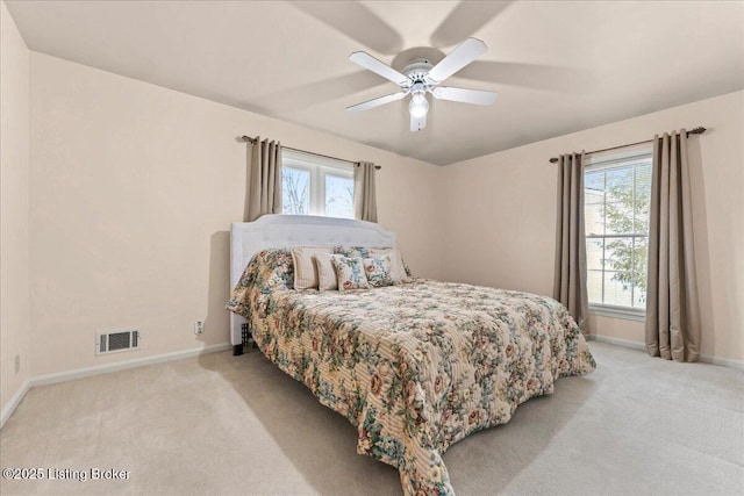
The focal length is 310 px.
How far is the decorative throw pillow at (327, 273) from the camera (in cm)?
285.2
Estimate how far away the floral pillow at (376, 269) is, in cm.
317.4
